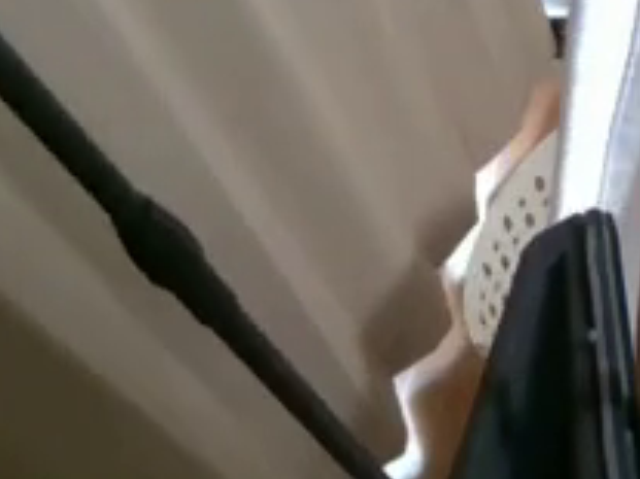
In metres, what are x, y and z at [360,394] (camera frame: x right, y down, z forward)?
(0.052, 0.188, 1.225)

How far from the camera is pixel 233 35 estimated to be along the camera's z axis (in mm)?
944

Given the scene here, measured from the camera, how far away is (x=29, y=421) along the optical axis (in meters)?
0.856

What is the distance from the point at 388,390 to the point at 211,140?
0.477 m

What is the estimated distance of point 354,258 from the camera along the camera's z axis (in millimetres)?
1168

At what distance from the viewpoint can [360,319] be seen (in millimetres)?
1200

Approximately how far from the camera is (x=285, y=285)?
3.505 ft

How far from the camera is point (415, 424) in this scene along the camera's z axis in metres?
1.321

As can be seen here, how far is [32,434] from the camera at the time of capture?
860mm

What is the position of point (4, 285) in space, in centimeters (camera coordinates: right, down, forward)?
(-22.9, 3.6, 81.8)

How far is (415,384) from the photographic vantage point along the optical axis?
1338 millimetres

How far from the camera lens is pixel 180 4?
885mm

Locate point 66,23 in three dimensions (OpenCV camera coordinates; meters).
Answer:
(-0.179, -0.159, 0.801)
